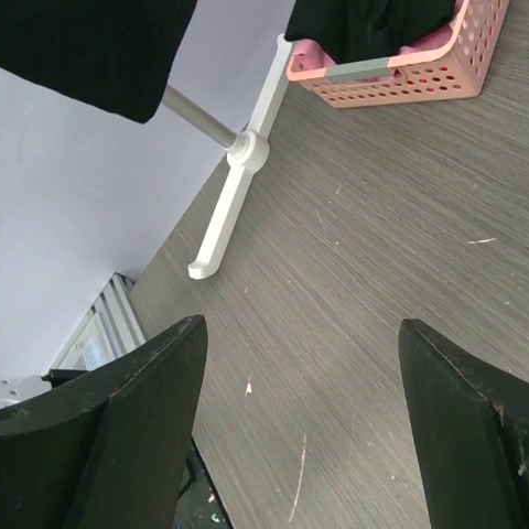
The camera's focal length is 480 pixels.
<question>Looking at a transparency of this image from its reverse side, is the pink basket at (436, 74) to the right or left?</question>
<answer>Left</answer>
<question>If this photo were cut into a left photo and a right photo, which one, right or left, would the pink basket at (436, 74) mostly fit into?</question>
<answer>Right</answer>
